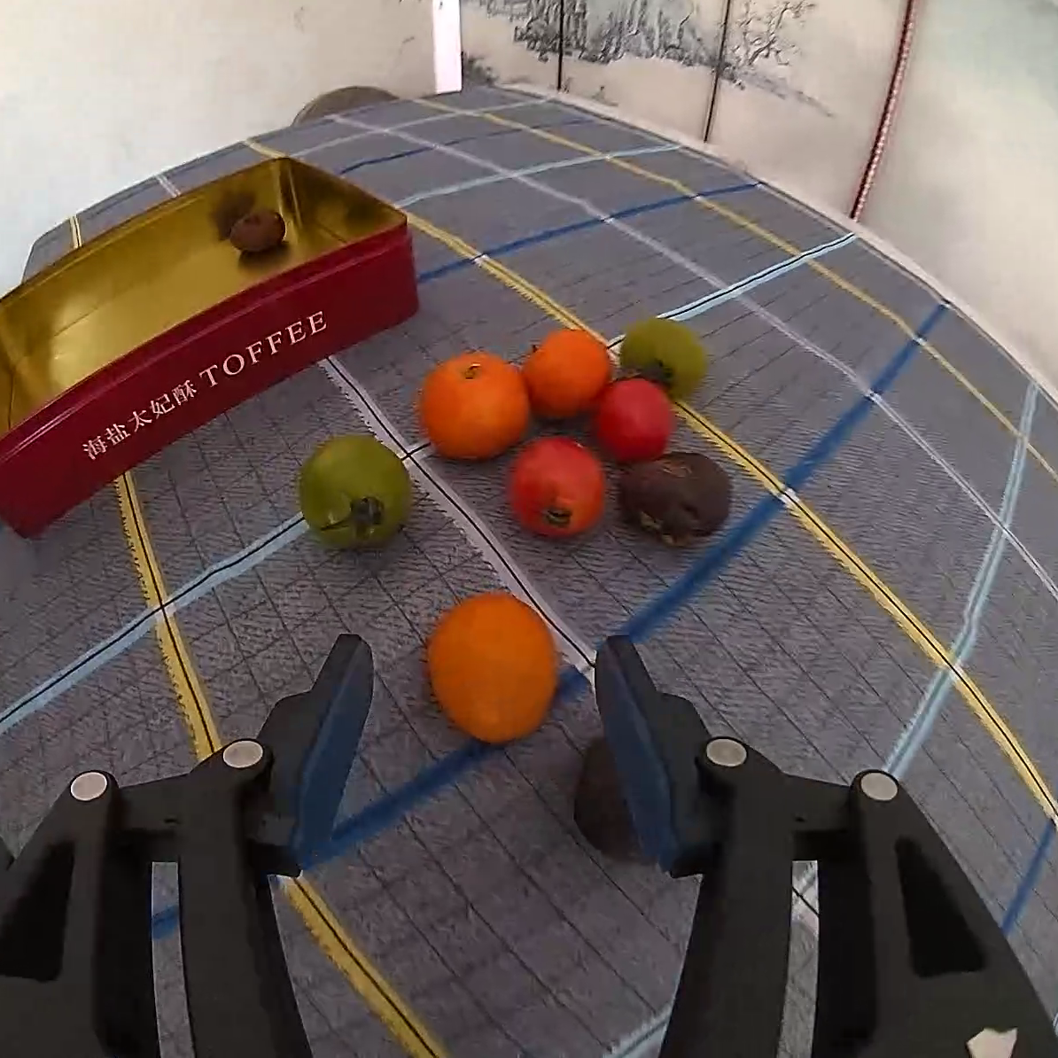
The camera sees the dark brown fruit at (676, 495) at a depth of 16.5 centimeters.
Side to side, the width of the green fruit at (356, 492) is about 3.5 centimeters.
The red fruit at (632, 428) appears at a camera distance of 18.6 centimeters.
